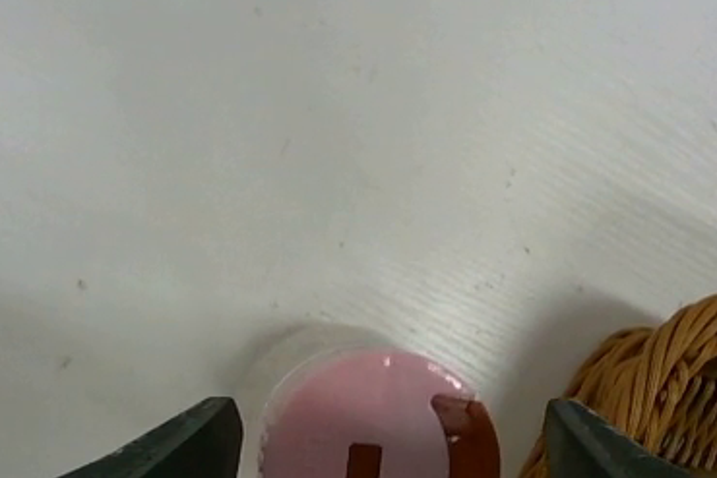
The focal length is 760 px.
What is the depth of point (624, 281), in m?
0.271
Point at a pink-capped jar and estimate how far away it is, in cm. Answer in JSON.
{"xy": [376, 440], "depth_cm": 14.4}
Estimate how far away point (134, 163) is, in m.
0.237
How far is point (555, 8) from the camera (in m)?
0.267
